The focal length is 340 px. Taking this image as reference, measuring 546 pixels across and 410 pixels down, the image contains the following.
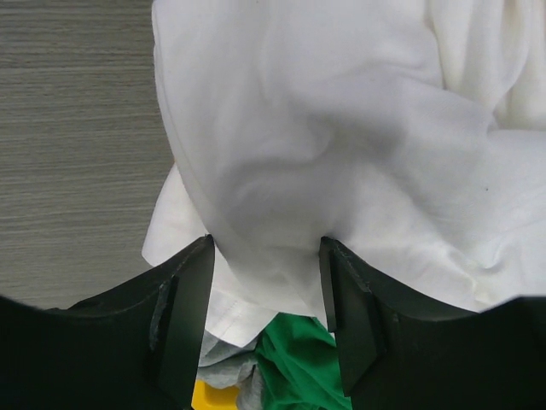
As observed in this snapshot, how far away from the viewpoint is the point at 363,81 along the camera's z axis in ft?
0.340

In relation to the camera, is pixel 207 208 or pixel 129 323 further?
pixel 207 208

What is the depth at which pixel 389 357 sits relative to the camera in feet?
0.213

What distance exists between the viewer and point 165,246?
17.2cm

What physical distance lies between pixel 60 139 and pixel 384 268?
0.218m

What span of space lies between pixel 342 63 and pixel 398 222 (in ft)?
0.205

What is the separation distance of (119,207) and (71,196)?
0.109ft

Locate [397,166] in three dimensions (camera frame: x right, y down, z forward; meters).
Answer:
(0.043, -0.013, 0.115)

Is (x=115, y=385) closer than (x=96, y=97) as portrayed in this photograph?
Yes

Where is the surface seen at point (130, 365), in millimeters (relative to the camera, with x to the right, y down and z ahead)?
(-28, 31, 64)

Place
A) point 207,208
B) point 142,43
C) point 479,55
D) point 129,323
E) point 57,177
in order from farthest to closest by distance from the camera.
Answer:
point 57,177 → point 142,43 → point 207,208 → point 479,55 → point 129,323

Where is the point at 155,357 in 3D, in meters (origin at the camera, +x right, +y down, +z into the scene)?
(-0.027, 0.035, 0.076)

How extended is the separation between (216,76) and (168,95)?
0.055ft

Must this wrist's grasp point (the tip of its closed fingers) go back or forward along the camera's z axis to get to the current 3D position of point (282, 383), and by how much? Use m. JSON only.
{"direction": "forward", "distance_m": 0.050}

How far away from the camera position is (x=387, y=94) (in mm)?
104

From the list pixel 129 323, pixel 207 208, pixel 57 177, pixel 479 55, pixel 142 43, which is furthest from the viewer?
pixel 57 177

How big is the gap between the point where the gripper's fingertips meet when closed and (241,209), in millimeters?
30

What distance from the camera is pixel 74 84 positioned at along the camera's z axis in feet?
0.696

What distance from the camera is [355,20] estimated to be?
101 mm

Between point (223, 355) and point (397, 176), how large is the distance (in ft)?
0.484

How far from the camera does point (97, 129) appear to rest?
22.2 centimetres

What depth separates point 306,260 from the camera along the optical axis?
5.52 inches

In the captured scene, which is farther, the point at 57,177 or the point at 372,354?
the point at 57,177

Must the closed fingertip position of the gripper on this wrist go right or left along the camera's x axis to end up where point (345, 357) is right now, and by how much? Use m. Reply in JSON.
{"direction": "right", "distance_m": 0.025}

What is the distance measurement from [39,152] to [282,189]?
19.4 cm

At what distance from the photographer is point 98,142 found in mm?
224

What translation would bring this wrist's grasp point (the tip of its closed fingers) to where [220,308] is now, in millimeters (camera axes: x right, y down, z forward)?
(-26, 37, 28)
